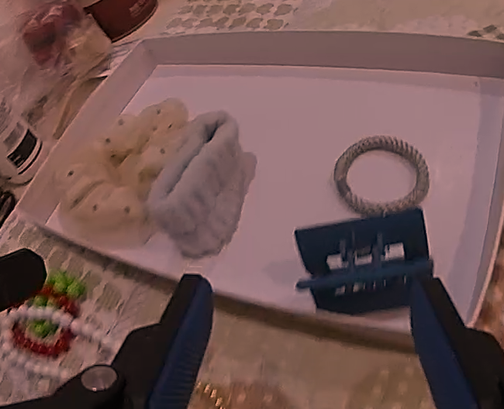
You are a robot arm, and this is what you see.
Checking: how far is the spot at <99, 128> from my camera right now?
41.3 cm.
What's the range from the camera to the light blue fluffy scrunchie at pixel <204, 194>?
27.8 cm.
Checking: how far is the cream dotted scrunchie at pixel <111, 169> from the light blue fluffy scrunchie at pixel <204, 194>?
10.0 cm.
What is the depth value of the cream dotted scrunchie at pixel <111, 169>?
34.1 cm.
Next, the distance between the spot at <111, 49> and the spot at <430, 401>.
46.1 cm.
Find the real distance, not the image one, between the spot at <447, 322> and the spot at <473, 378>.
1.9 cm.
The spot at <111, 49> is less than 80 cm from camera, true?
Yes.
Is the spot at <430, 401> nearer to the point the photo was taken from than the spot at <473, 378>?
No.
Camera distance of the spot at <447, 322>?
9.7 cm.
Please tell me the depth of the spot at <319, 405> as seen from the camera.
22.3 cm.
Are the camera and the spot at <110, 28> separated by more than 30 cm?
Yes.
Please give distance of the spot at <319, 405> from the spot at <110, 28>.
48.3 cm.
